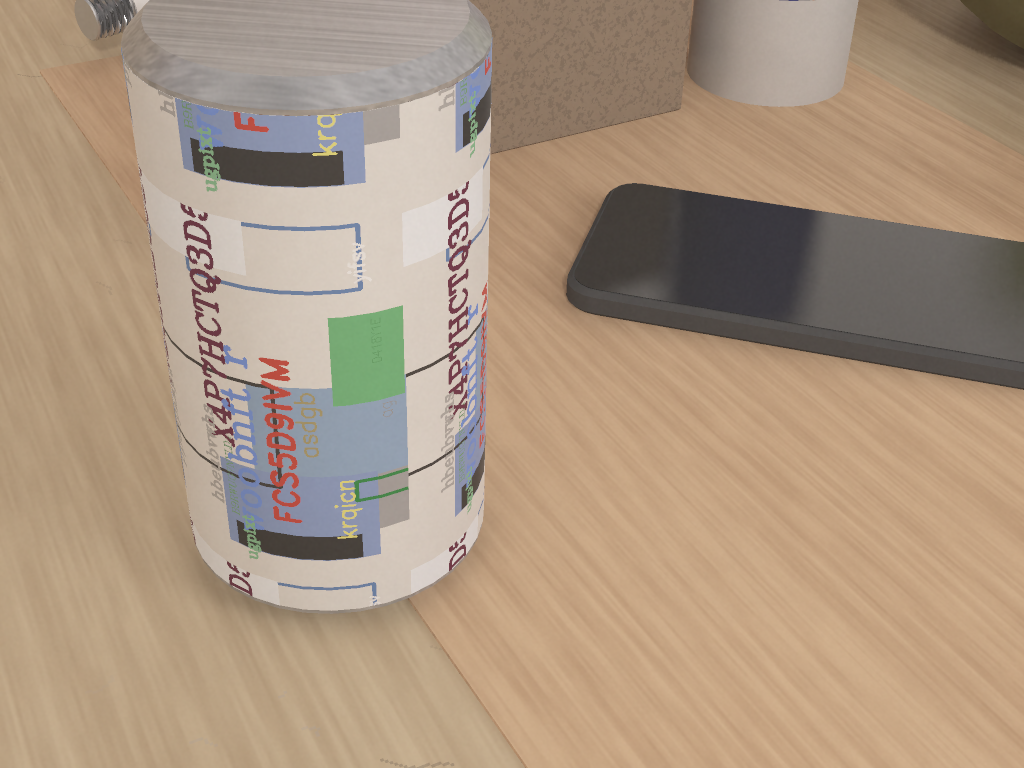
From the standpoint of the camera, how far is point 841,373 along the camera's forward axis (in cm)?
37.3

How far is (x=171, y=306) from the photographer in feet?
0.86

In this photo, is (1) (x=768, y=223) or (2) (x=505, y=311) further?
(1) (x=768, y=223)

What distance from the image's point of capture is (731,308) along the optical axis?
383mm

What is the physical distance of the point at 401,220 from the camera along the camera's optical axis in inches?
9.51

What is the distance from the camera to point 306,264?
0.789 feet

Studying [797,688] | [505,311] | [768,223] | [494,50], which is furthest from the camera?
[494,50]

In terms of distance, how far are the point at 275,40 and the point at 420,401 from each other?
0.238 feet

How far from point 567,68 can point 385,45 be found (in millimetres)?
241

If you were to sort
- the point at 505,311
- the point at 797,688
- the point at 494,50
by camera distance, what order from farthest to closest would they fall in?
1. the point at 494,50
2. the point at 505,311
3. the point at 797,688

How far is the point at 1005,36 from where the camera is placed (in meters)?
0.54

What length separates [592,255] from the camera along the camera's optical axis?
0.40 meters

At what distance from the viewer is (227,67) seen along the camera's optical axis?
8.93 inches

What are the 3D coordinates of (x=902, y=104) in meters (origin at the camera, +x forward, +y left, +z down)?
(0.514, -0.145, -0.103)

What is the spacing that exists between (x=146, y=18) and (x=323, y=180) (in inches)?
1.80

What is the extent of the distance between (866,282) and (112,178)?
0.794 ft

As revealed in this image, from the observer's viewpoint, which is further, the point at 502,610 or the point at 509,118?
the point at 509,118

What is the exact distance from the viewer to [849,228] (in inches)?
16.56

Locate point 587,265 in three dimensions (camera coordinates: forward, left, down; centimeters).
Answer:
(39.9, -2.2, -3.4)

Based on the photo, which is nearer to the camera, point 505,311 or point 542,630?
point 542,630

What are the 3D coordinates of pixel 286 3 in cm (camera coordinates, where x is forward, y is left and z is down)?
(25.0, 4.1, -6.9)

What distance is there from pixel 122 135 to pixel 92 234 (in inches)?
2.60
